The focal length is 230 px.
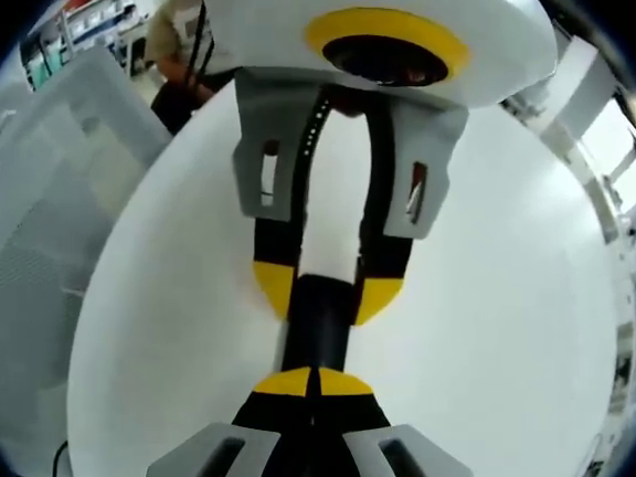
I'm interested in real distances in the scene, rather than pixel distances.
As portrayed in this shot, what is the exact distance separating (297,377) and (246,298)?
0.240ft

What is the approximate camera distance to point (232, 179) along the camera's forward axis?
0.19 meters

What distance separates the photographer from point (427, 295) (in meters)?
0.16

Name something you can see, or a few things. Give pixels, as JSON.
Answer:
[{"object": "chair", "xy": [33, 247]}]

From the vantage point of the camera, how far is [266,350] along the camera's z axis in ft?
0.44

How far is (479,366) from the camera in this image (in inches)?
5.59

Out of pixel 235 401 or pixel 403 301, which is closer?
pixel 235 401

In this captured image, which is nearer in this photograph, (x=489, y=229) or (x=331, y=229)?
(x=331, y=229)

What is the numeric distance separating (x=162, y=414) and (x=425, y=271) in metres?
0.23

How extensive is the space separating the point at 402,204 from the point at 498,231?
8.01 inches

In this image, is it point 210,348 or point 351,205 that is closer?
point 210,348

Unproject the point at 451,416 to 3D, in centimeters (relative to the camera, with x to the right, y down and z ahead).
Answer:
(10.9, 13.9, 12.2)

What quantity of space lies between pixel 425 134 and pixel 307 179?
0.06m

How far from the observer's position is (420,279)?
0.17m

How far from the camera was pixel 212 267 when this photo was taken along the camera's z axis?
153 millimetres

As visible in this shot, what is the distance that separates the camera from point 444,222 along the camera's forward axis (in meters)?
0.20

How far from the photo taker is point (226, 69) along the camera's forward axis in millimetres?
661

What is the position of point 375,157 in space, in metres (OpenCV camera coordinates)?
(0.025, -0.036, 0.096)
